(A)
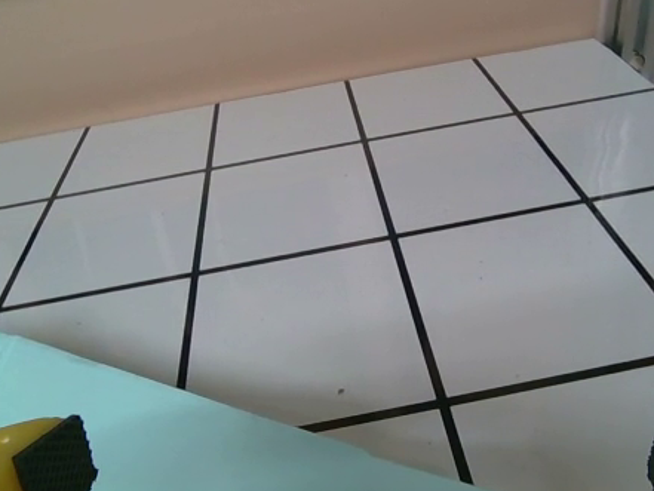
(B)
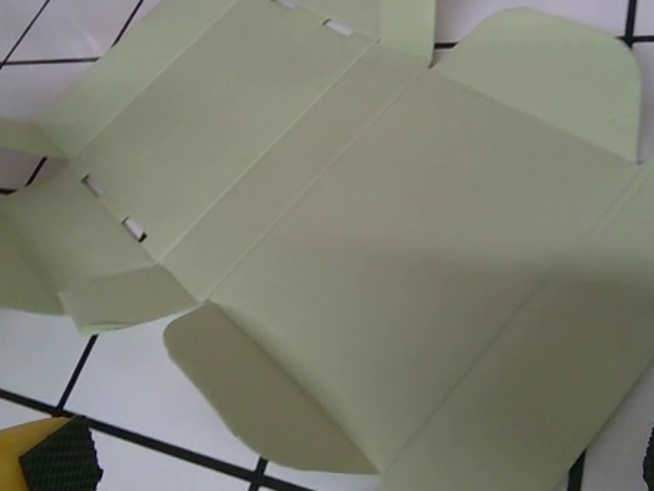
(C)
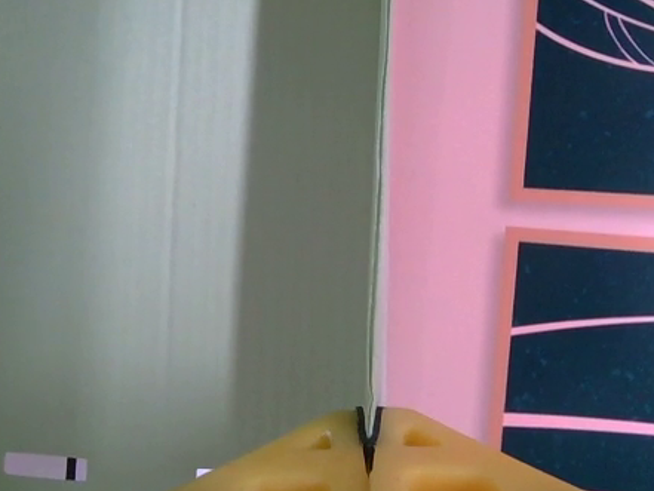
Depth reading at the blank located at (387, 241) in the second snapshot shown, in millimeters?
229
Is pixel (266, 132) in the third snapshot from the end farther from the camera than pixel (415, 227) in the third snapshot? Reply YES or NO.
NO
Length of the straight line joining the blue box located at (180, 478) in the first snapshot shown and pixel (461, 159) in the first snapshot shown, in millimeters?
231
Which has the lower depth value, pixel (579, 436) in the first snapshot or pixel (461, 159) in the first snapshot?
pixel (579, 436) in the first snapshot
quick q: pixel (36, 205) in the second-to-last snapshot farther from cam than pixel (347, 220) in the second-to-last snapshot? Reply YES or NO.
YES
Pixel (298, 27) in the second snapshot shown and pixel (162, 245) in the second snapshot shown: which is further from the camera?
pixel (298, 27) in the second snapshot shown
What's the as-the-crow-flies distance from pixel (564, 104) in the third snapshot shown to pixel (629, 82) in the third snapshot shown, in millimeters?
50
